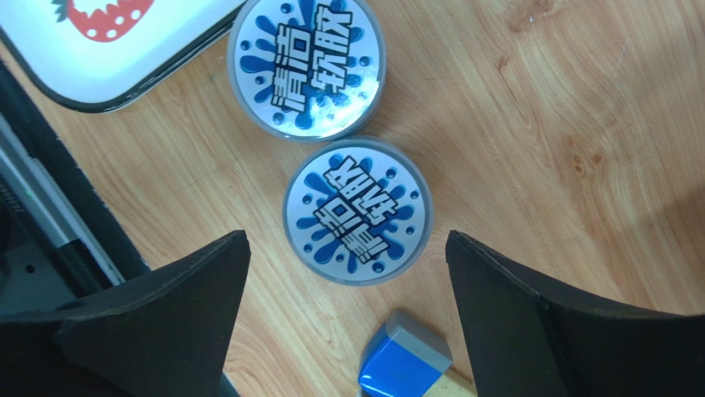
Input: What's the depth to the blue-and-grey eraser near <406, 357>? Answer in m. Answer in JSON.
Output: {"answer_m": 0.215}
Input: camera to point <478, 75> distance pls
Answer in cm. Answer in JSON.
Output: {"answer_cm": 20.1}
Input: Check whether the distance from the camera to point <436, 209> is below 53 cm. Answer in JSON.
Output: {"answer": true}
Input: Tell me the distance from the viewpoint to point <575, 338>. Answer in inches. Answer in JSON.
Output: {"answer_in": 2.5}
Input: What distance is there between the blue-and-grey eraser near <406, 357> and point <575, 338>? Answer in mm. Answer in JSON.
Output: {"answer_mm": 168}
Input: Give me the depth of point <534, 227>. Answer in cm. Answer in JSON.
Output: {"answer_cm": 21.5}
